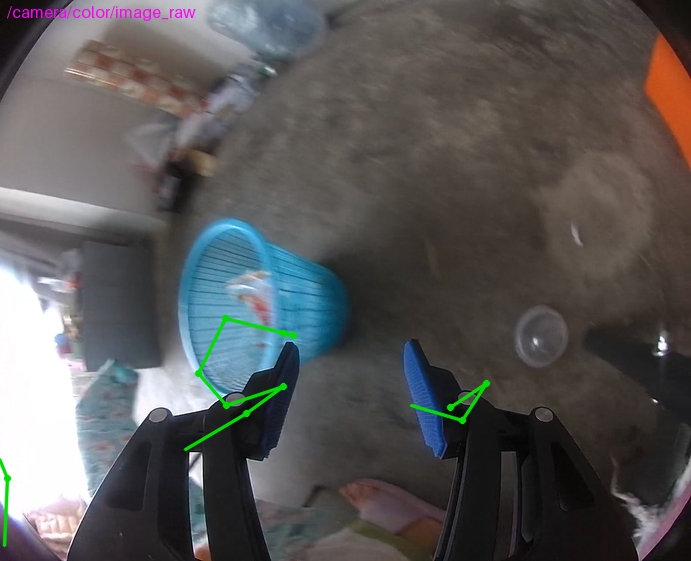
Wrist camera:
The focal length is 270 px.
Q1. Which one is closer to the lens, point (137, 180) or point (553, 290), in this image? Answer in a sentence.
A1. Point (553, 290) is closer.

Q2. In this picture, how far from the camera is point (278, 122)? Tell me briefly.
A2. Somewhere near 63.9 centimeters.

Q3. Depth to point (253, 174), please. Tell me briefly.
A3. 66.6 centimeters, roughly.

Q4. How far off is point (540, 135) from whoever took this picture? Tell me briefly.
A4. Estimated at 32.2 centimeters.

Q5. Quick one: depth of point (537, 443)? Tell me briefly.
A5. Close to 5.1 centimeters.

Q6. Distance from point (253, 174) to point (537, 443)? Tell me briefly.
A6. Roughly 78.6 centimeters.

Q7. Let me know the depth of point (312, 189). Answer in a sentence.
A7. I'd say 55.2 centimeters.

